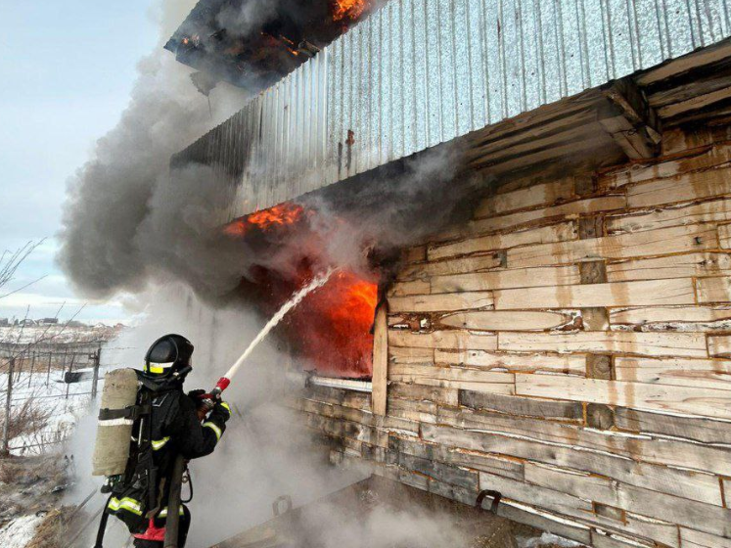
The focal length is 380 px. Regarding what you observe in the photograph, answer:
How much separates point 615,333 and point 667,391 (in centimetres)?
55

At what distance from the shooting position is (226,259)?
7.82m

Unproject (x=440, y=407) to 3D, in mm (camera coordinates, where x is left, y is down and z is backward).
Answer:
(-877, 1557, -4390)

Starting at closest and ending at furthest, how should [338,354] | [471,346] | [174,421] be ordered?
[174,421] < [471,346] < [338,354]

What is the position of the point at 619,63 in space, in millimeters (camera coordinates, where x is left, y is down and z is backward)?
(-1607, -1332, -2386)

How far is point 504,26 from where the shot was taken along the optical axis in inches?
116

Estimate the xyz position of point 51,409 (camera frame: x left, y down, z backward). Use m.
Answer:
(9.46, 4.08, -11.30)

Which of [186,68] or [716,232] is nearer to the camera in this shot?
[716,232]

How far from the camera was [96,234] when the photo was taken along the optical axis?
30.0 feet

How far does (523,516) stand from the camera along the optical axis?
363 cm

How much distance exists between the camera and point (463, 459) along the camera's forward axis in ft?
13.5

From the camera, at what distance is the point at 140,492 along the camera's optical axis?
3493 mm

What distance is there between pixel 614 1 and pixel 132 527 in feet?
18.7

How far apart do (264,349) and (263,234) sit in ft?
8.77

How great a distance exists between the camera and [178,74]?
12609mm

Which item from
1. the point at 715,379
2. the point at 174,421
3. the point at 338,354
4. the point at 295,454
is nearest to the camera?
the point at 715,379

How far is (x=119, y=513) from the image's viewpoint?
3442 mm

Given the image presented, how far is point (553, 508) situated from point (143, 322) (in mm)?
12925

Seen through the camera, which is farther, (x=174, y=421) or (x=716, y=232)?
(x=174, y=421)

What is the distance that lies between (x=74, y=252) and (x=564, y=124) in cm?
1125

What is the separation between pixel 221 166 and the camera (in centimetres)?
675

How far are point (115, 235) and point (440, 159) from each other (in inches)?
338

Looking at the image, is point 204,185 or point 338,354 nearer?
point 204,185
